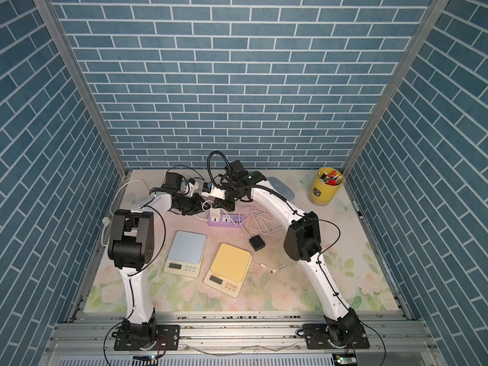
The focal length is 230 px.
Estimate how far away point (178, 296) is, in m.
0.838
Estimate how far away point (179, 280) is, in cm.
87.5
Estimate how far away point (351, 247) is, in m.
0.974
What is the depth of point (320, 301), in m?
0.688
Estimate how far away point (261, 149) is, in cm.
116.1
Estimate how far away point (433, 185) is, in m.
0.741
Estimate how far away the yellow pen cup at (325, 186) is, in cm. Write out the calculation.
Endpoints: (312, 182), (338, 191)
True size ≈ 12.5 cm
Apparent size = √((338 − 312)² + (191 − 182)²) = 28 px
Distance = focal length × true size ÷ apparent size = 230 × 12.5 ÷ 28 = 102.7 cm
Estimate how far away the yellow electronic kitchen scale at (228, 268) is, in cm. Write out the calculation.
Endpoints: (219, 291), (237, 246)
True size ≈ 17.7 cm
Apparent size = √((237 − 219)² + (291 − 246)²) = 48 px
Distance = focal length × true size ÷ apparent size = 230 × 17.7 ÷ 48 = 84.8 cm
